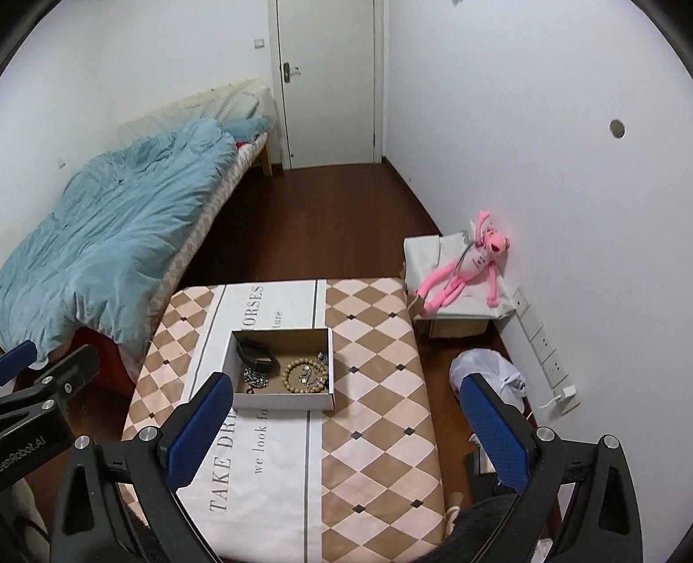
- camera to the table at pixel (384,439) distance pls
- 14.5 inches
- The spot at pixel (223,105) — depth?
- 69.1 inches
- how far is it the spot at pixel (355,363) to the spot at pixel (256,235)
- 52.2 inches
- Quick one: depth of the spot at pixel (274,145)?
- 87.5 inches
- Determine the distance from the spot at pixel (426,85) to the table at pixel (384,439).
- 64.5 inches
